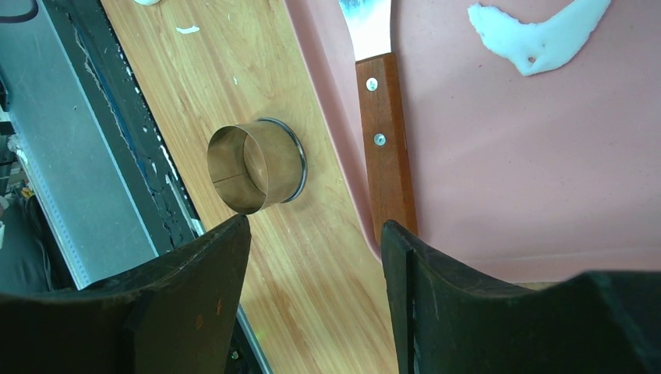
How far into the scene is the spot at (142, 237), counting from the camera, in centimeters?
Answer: 44.6 cm
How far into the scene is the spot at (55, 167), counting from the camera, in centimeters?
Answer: 59.7 cm
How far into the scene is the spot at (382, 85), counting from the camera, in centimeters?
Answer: 17.9 cm
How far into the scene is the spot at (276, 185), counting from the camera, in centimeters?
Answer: 22.9 cm
